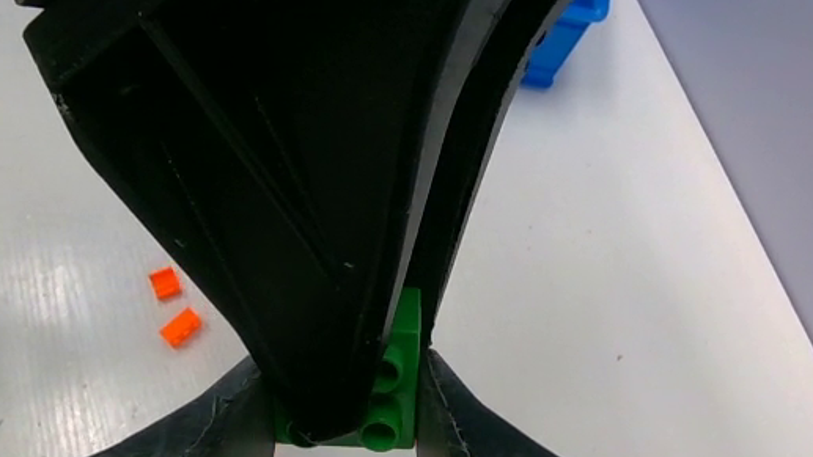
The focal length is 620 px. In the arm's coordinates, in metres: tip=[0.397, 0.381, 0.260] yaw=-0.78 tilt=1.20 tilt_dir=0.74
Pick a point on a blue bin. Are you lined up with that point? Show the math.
Blue bin: at (592, 7)
Going straight down, the gripper lands at: (345, 361)
Offset right in the image ≈ 0.170 m
Offset up in the image ≈ 0.268 m
Image right, in the arm's axes = (cos(yaw), sin(yaw)) = (cos(-0.78), sin(-0.78)) = (0.711, -0.703)
Image up, in the arm's axes = (-sin(yaw), cos(yaw)) = (0.703, 0.711)
Move = offset right · image right + offset up · image up = 0.170 · (0.711, -0.703) + 0.268 · (0.703, 0.711) = (0.309, 0.071) m
Target = tip + move = (0.397, 0.381) + (0.309, 0.071) = (0.706, 0.452) m
Length of the move = √(0.309² + 0.071²) = 0.317 m
Lined up (within 0.02 m)? 0.317 ≥ 0.02, so no
